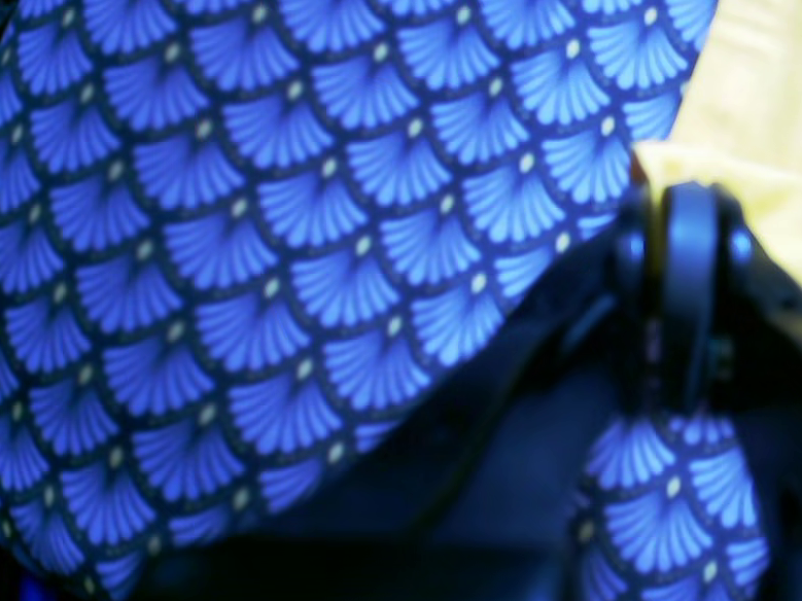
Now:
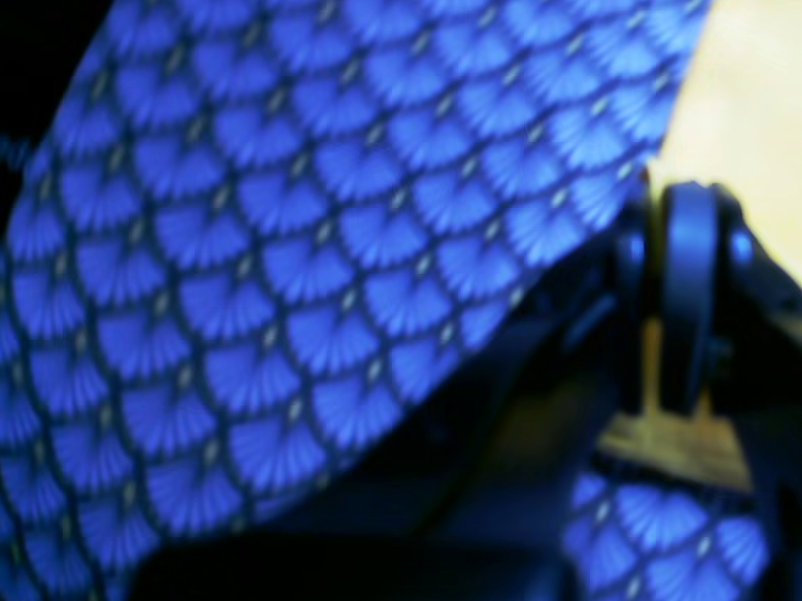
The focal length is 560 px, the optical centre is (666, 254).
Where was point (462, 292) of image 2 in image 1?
out of view
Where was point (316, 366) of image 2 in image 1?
[398, 11]
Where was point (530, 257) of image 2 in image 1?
out of view
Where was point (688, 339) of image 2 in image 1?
on the gripper
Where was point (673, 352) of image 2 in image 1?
on the gripper
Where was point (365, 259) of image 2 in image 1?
out of view
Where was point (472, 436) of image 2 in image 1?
on the gripper
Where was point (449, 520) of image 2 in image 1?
on the gripper
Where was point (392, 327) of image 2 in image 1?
out of view
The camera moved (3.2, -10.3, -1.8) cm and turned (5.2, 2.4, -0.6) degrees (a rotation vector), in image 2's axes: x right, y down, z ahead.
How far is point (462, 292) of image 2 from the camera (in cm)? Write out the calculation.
Same point in image 1: out of view, so can't triangulate
Estimated depth: about 20.7 cm
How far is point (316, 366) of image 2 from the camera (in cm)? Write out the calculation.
Same point in image 1: (398, 11)
Lens distortion: small
Corrected for the turn = (398, 11) rotated by (-5.2, -2.4, 0.6) degrees = (381, 62)
Disparity in y = 62 - 366 = -304 px
Pixels from centre = 62 - 254 = -192 px
Depth = (focal length * move down - pixels from centre * move ahead) / disparity = (560 * (-10.3) - (-192) * (-1.8)) / (-304) = (-5768 - 345.6) / (-304) = -6113.6 / (-304) = 20.1 cm
